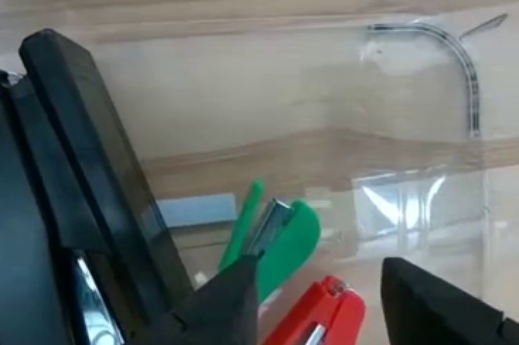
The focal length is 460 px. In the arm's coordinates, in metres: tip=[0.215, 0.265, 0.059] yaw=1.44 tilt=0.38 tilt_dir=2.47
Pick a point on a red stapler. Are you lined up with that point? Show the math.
Red stapler: at (310, 344)
Going straight down, the gripper lands at: (290, 264)
Gap right in the picture: about 0.008 m
Gap up in the picture: about -0.027 m
Picture right, in the arm's axes = (cos(yaw), sin(yaw)) = (cos(1.44), sin(1.44)) = (0.130, 0.991)
Picture up, in the arm's axes = (-sin(yaw), cos(yaw)) = (-0.991, 0.130)
Move = gap right * picture right + gap up * picture up = 0.008 * (0.130, 0.991) + (-0.027) * (-0.991, 0.130) = (0.028, 0.004) m
Goal = tip + move = (0.215, 0.265) + (0.028, 0.004) = (0.243, 0.269) m
Length of the move = sqrt(0.028^2 + 0.004^2) = 0.028 m
Lined up (within 0.02 m)? 0.028 >= 0.02, so no
